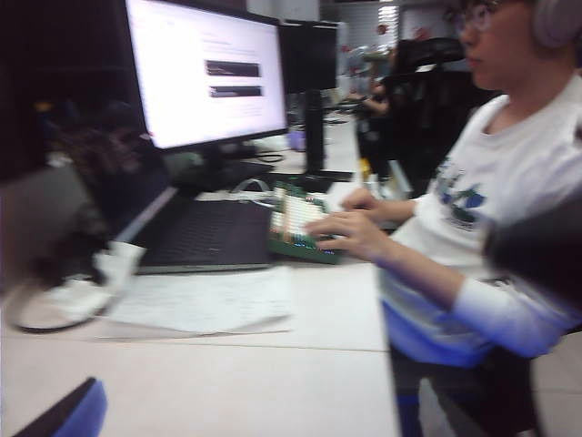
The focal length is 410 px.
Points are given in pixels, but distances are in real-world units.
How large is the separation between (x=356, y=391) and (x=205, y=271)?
348mm

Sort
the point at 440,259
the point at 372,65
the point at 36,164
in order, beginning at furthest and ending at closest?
the point at 372,65
the point at 36,164
the point at 440,259

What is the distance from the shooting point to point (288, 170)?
1.381m

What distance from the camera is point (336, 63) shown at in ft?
5.785

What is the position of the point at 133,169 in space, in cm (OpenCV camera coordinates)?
(-33.8, -10.2, 84.7)

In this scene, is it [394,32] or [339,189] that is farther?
[394,32]

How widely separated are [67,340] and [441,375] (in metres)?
0.531

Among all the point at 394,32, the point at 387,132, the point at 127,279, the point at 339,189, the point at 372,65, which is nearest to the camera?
the point at 127,279

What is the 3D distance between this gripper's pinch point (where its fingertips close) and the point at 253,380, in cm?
39.4

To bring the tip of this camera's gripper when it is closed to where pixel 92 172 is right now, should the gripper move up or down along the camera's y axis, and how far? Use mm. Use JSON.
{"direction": "up", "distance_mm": 117}

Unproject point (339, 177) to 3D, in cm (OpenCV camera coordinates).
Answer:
(12.4, -12.9, 124.7)

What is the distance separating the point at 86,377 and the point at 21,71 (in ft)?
2.327

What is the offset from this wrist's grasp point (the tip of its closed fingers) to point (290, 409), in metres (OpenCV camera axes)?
(0.001, 0.154, 0.326)

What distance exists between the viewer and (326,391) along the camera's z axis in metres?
0.440

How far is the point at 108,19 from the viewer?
1.167 meters

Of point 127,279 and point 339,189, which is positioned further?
point 339,189

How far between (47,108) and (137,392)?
2.557 ft

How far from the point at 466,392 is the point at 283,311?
29.9 centimetres

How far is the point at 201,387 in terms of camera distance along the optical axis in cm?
45.3

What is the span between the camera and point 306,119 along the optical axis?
1.253m

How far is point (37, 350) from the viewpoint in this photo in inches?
20.53

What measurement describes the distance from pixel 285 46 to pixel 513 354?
1171 millimetres

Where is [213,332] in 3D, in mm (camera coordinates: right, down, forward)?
(-112, 148, 541)

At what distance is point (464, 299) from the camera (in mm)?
675

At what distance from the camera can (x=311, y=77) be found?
1.688 metres

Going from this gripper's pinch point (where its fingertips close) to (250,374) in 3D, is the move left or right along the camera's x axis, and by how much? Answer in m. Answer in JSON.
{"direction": "left", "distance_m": 0.045}

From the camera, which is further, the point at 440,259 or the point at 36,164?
the point at 36,164
